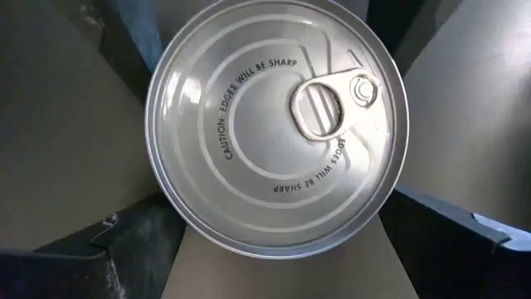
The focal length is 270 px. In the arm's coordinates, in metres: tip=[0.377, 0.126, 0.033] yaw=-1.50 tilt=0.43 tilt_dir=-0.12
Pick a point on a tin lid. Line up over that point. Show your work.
Tin lid: at (277, 181)
Where the gripper would land: (290, 193)
Error right in the image ≈ -0.010 m
Error up in the image ≈ 0.007 m
Image right, in the arm's axes = (cos(yaw), sin(yaw)) = (cos(-1.50), sin(-1.50)) = (0.071, -0.997)
Image up, in the arm's axes = (-sin(yaw), cos(yaw)) = (0.997, 0.071)
Move = error right · image right + error up · image up = -0.010 · (0.071, -0.997) + 0.007 · (0.997, 0.071) = (0.006, 0.010) m
Goal = tip + move = (0.377, 0.126) + (0.006, 0.010) = (0.383, 0.136) m
Length of the move = √(0.006² + 0.010²) = 0.012 m
Lined up already (within 0.02 m)? 0.012 < 0.02, so yes
